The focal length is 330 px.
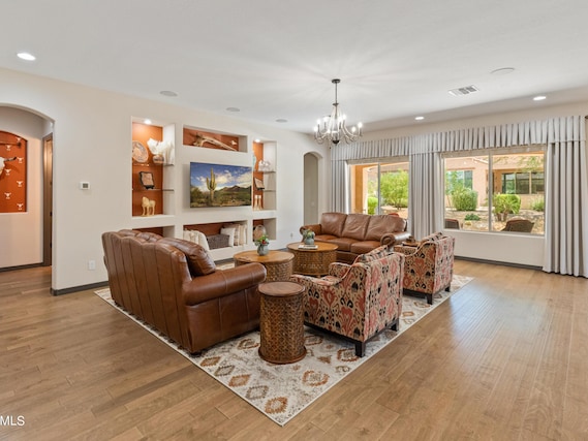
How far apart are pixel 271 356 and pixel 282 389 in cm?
39

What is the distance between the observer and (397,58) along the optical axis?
12.2 ft

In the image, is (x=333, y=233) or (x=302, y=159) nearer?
(x=333, y=233)

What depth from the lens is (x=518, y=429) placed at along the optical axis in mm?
1985

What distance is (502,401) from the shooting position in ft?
7.38

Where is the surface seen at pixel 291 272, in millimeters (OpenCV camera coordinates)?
(-35, 737, 4729)

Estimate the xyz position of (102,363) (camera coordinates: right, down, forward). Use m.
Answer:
(-1.55, 1.15, 2.62)

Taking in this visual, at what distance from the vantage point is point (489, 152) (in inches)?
262

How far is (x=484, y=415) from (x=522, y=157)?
5.81 metres

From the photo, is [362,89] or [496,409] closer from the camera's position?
[496,409]

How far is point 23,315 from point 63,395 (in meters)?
2.01

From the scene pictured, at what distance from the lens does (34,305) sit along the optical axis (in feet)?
12.8

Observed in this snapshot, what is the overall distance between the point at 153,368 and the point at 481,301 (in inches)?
155

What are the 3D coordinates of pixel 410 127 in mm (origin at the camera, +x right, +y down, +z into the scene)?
(2589, -2072, 7485)

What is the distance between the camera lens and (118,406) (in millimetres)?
2085

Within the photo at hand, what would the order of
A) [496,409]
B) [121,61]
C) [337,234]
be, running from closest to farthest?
[496,409] < [121,61] < [337,234]

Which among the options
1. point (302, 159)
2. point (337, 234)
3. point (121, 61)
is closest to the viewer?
point (121, 61)

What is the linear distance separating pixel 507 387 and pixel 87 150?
5.36 metres

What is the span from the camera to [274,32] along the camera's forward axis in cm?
310

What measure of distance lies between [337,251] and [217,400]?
13.2 feet

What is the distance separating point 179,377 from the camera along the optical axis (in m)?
2.44

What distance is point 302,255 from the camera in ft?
17.0
